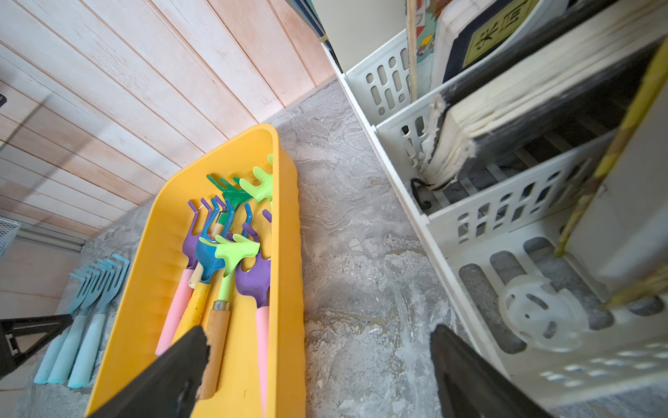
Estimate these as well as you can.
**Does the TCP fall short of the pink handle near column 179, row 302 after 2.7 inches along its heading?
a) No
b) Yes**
b)

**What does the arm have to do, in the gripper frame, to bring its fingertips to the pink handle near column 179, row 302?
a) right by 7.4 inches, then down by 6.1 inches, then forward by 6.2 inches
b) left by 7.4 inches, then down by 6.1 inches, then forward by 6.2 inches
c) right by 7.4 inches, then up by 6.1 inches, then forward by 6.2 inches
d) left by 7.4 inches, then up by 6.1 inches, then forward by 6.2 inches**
b)

